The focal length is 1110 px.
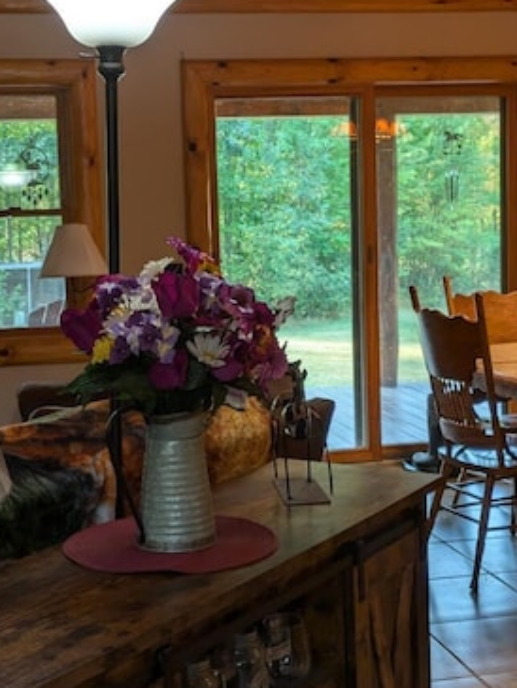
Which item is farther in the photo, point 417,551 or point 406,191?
point 406,191

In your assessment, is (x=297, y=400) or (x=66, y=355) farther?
(x=66, y=355)

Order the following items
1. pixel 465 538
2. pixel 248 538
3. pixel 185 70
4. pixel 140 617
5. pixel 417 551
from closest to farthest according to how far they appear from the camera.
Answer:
pixel 140 617, pixel 248 538, pixel 417 551, pixel 465 538, pixel 185 70

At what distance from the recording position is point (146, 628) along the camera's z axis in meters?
1.44

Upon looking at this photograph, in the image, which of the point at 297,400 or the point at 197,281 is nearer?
the point at 197,281

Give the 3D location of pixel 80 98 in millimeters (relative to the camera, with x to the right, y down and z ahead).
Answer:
(-865, -1188, 5326)

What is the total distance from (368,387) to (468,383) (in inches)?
70.4

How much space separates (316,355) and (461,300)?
114 centimetres

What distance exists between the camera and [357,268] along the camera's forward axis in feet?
18.9

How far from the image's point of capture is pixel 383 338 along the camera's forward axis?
5.83 metres

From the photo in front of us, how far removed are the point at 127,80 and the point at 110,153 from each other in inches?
126

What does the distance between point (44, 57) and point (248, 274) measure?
1.46 meters

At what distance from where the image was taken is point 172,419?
1.72 m

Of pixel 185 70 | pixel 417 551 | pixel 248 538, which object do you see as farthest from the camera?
pixel 185 70

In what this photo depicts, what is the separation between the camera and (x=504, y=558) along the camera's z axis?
4291 mm

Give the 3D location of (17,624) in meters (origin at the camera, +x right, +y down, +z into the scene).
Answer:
(-0.32, 0.37, 1.46)

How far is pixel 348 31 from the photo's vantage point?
18.2 ft

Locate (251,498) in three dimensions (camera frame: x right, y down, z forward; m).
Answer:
(-0.01, 0.29, 2.10)

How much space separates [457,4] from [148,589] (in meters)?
4.70

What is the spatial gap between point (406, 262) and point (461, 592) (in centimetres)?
234

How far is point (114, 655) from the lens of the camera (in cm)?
137

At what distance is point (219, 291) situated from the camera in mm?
1705

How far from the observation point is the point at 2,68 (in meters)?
5.19
